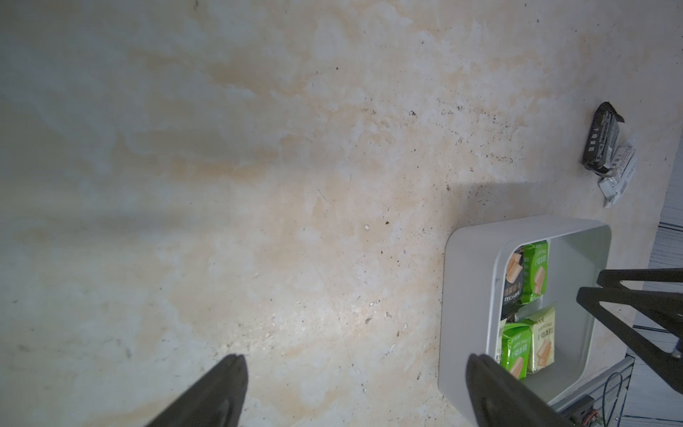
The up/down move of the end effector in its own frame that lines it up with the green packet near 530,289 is 9.9 centimeters down.
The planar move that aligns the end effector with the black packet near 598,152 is 32.0 centimeters to the right and 2.3 centimeters up.
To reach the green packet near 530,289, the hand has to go right.
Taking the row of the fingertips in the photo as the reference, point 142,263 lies above it.
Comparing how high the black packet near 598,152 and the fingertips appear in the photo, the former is higher.
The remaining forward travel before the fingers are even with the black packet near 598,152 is 24.1 centimeters.
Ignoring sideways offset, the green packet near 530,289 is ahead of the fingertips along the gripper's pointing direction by 14.3 centimeters.
